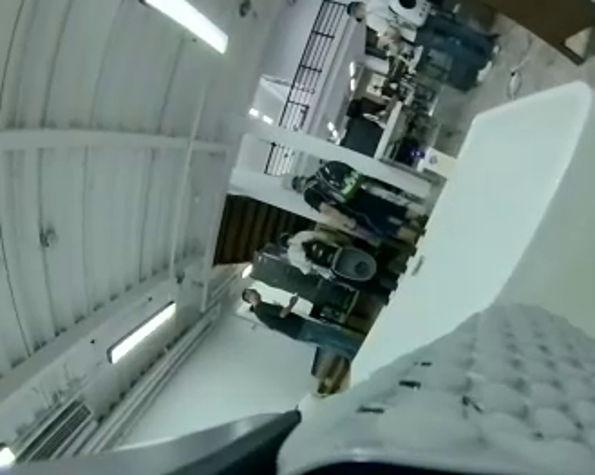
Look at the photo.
Could you figure out which of pixel (451, 268) and the bathtub near (541, 203) is farther away?
A: pixel (451, 268)
B: the bathtub near (541, 203)
A: pixel (451, 268)

What's the z-distance of pixel (474, 102) from the camera?
A: 18.2 ft
B: 8.4 ft
C: 12.4 ft
D: 5.7 ft
B: 8.4 ft

what depth is pixel (185, 130) at
A: 4.3 ft
B: 9.4 ft
C: 6.3 ft
B: 9.4 ft

Which one is closer up, pixel (501, 114) or pixel (207, 83)?
A: pixel (207, 83)
B: pixel (501, 114)
B: pixel (501, 114)

What's the depth to pixel (192, 237)?
A: 12.4 ft
B: 6.5 ft
C: 23.7 ft
A: 12.4 ft

Depth reading at pixel (377, 190)?
A: 4.7 ft
B: 9.1 ft
B: 9.1 ft

